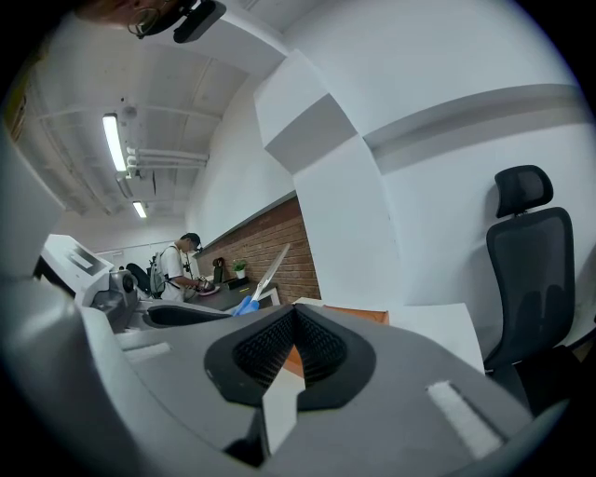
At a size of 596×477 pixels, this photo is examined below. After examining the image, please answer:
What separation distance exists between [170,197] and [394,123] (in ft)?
16.12

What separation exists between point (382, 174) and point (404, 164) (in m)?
0.12

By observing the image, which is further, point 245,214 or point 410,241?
point 245,214

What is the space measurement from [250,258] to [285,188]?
3.319 feet

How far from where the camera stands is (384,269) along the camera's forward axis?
49.2cm

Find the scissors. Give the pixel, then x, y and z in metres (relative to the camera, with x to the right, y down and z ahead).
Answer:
(264, 282), at (-0.037, 0.051, 0.147)

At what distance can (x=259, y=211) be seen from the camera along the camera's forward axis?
3.690 feet

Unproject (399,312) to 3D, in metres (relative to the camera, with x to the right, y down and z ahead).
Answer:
(0.384, 0.290, 0.423)

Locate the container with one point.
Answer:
(358, 315)

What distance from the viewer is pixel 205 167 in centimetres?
207.2

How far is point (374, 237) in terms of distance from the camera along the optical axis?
0.51m

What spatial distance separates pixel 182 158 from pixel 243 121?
1388mm

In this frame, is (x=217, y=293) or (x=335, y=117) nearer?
(x=335, y=117)

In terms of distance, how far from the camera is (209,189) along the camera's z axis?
77.32 inches

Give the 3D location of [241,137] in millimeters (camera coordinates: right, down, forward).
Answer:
(-551, -962, 1161)

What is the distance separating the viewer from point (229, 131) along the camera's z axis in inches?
53.00

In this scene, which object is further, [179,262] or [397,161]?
[179,262]

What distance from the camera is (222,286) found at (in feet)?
5.17

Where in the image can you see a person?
(177, 265)

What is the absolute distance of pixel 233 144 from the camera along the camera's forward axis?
129.1 cm
